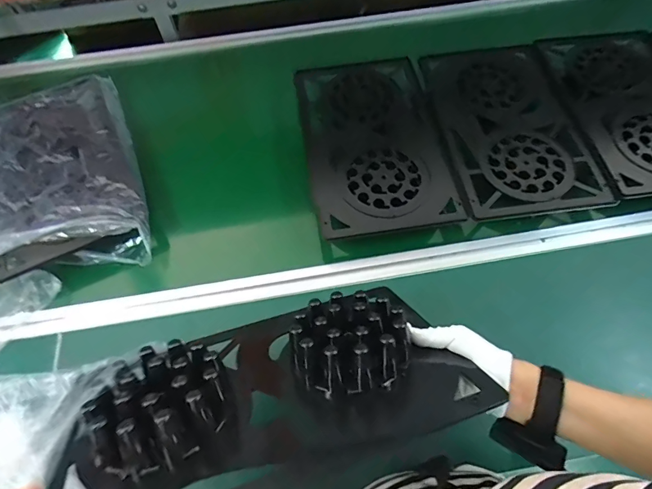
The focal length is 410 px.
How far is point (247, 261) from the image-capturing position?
0.788 metres

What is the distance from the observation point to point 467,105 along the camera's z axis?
0.767 meters

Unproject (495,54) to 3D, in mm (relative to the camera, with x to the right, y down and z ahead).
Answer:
(337, -378, 811)

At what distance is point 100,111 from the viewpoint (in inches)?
31.83

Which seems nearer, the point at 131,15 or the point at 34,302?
the point at 34,302

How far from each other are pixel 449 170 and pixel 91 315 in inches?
25.23

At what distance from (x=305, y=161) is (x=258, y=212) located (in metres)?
0.131

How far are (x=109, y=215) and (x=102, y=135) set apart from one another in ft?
0.646

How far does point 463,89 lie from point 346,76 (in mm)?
226

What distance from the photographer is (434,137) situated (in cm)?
74.5

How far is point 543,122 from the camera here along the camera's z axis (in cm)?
74.5

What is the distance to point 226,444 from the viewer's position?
384 millimetres

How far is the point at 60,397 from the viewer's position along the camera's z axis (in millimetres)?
458

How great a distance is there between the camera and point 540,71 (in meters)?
0.762

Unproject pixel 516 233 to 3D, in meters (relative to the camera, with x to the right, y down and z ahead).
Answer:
(0.326, -0.019, 0.700)

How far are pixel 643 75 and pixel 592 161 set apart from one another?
0.668 feet

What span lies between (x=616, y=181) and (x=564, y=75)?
0.700ft

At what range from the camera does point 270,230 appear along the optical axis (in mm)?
778

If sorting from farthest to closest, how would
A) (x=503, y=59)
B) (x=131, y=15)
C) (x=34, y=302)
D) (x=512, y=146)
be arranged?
(x=131, y=15) > (x=503, y=59) > (x=512, y=146) > (x=34, y=302)

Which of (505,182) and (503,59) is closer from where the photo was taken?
(505,182)

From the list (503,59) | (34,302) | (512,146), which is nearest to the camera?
(34,302)

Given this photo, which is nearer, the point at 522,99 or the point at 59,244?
the point at 59,244

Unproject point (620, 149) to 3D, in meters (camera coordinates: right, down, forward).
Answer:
(0.511, -0.164, 0.710)
